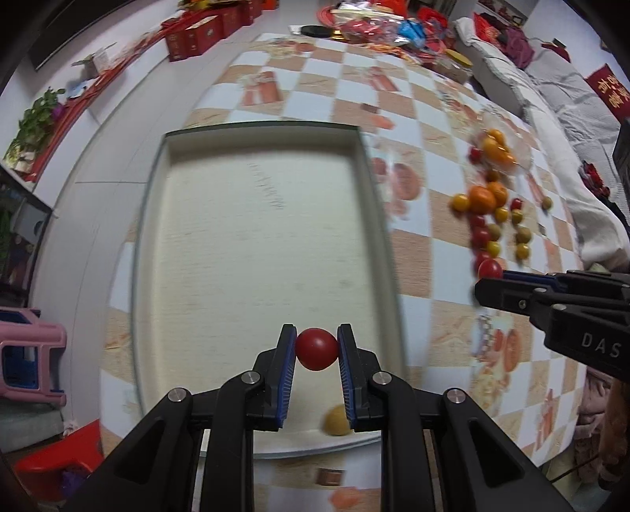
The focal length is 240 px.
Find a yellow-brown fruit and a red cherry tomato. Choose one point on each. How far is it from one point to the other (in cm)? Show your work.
Yellow-brown fruit: at (336, 422), depth ≈ 16.4 cm
Red cherry tomato: at (315, 349), depth ≈ 10.8 cm
Gap in the image plane ≈ 8.5 cm
Depth gap = 16.4 - 10.8 = 5.6 cm
Straight-line distance = sqrt(gap in the image plane^2 + depth gap^2) = sqrt(8.5^2 + 5.6^2) = 10.2 cm
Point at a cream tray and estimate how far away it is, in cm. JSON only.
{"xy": [251, 236], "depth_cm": 20.7}
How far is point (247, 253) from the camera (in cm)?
20.2
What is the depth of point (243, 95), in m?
0.262
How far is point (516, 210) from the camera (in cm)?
25.7
